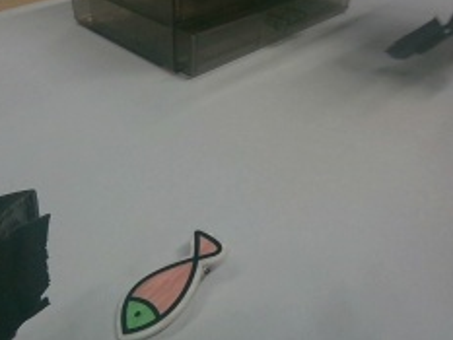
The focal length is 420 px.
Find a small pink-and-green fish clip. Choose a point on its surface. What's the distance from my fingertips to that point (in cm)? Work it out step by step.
Where the fingertips would meet: pixel (247, 220), depth ≈ 11.4 cm
Small pink-and-green fish clip: pixel (156, 302), depth ≈ 16.8 cm
Ahead = object depth - fingertip depth = 16.8 - 11.4 = 5.4 cm
Right of the fingertips ≈ -3.2 cm
Down from the fingertips ≈ 3.6 cm
Total distance = sqrt(ahead^2 + right^2 + down^2) = sqrt(5.4^2 + (-3.2)^2 + 3.6^2) = 7.2 cm
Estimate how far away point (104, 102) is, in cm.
28.4
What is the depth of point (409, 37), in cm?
30.8
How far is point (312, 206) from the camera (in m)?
0.22
